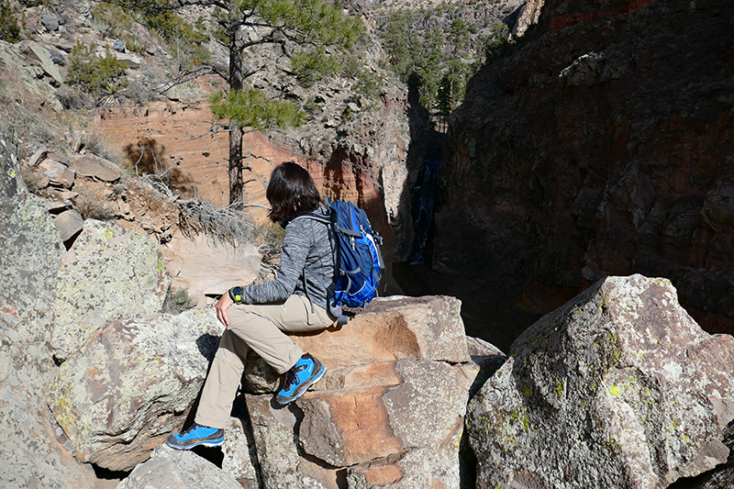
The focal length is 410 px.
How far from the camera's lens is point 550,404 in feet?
7.35

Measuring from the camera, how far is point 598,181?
11.7 metres

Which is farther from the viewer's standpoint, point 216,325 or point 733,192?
point 733,192

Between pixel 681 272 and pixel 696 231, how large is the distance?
905 mm

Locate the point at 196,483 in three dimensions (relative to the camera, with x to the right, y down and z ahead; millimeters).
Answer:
(-982, 1377, 2348)

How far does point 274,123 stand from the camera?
6.08 meters

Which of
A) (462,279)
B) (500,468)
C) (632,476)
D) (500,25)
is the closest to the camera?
(632,476)

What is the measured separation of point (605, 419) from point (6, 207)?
12.4 feet

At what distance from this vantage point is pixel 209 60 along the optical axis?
12117 millimetres

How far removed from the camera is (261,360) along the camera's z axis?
9.07ft

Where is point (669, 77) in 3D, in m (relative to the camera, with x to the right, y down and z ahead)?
(7.63, -4.22, 10.27)

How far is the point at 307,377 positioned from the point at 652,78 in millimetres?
12392

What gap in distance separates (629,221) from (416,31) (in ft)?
148

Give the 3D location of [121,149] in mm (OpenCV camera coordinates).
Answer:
(-4228, -1644, 7008)

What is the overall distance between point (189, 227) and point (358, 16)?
4.74 metres

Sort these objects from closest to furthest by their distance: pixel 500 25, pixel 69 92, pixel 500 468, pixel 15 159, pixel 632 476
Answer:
pixel 632 476 → pixel 500 468 → pixel 15 159 → pixel 69 92 → pixel 500 25

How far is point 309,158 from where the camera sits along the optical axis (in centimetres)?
1257

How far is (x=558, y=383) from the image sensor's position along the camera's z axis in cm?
224

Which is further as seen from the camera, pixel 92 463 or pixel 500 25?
pixel 500 25

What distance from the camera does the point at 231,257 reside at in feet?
16.3

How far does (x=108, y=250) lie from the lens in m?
3.30

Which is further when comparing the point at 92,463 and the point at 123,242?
the point at 123,242

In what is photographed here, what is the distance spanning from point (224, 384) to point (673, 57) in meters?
13.2
